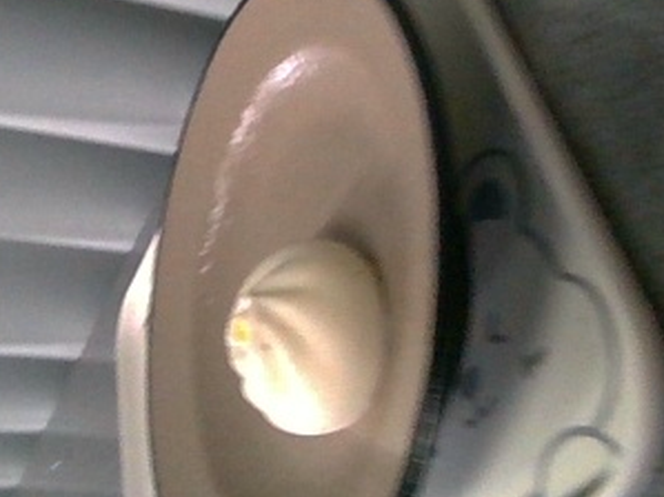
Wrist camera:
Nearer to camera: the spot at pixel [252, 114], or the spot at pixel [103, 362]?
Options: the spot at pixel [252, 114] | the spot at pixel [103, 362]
the spot at pixel [252, 114]
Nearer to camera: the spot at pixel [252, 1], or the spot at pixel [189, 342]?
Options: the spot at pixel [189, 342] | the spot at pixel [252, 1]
the spot at pixel [252, 1]
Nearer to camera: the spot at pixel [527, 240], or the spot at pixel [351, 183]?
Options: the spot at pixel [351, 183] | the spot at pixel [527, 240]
the spot at pixel [527, 240]
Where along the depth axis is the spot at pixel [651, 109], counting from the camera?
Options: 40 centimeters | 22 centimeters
22 centimeters
